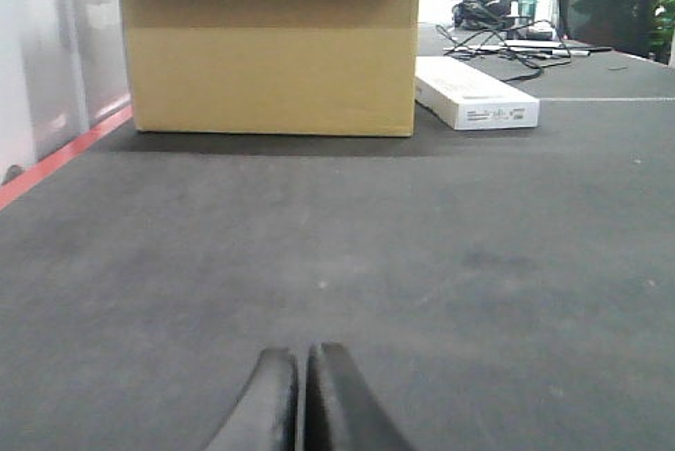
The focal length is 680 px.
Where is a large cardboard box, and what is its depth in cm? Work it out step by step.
Pixel: (233, 51)
Endpoints: (127, 54), (415, 54)
Apparent span = 415 - 127 = 288 px
True span ≈ 43.9 cm
Depth = focal length · true span / apparent span = 680 · 43.9 / 288 = 103.7 cm
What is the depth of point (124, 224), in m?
0.717
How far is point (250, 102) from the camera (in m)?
1.068
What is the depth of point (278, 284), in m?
0.575
